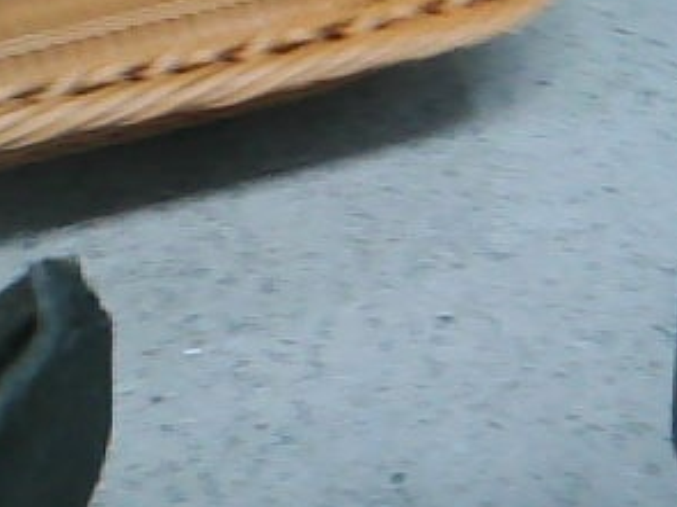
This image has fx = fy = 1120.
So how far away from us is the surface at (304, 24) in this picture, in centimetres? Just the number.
24.9
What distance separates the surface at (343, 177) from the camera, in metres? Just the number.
0.308
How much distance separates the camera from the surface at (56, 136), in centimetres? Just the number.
24.0
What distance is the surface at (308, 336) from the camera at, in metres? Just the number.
0.287
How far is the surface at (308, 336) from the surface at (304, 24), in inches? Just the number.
3.2
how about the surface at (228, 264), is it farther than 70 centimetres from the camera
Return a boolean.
false
